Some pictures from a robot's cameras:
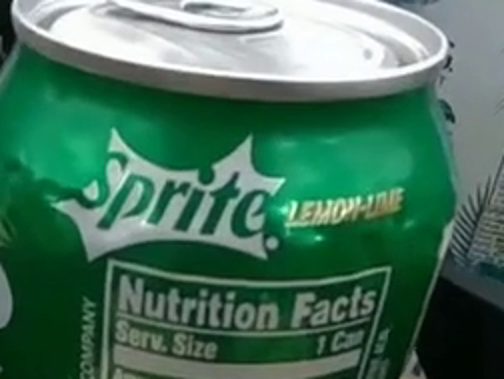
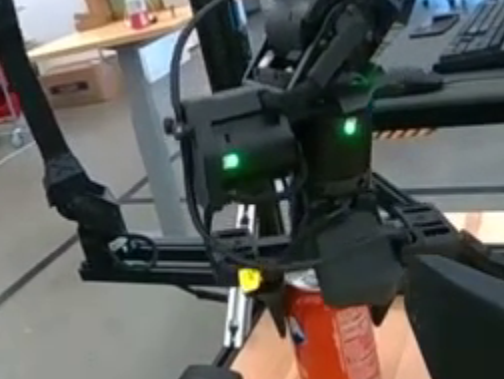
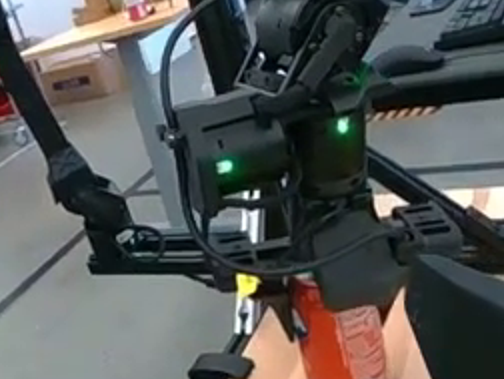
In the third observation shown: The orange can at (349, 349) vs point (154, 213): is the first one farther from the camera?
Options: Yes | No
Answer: No
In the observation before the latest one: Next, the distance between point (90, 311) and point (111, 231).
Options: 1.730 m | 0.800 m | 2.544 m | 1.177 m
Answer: 1.730 m
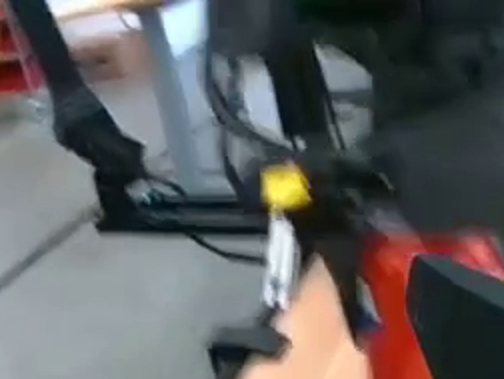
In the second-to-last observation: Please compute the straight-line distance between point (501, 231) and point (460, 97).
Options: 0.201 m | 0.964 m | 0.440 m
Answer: 0.440 m
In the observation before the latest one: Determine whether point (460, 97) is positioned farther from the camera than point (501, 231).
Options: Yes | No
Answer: Yes
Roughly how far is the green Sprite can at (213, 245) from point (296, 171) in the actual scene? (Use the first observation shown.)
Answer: 0.012 m
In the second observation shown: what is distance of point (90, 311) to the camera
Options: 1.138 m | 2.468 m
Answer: 2.468 m
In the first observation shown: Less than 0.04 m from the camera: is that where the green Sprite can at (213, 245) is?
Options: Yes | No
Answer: No
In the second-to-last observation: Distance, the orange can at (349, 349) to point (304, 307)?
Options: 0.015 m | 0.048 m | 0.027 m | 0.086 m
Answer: 0.048 m
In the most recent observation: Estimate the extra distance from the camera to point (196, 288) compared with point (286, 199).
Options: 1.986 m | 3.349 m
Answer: 1.986 m
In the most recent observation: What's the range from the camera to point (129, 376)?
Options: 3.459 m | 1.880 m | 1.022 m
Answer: 1.880 m
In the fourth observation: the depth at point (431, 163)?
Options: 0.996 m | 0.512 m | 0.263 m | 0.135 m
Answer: 0.263 m
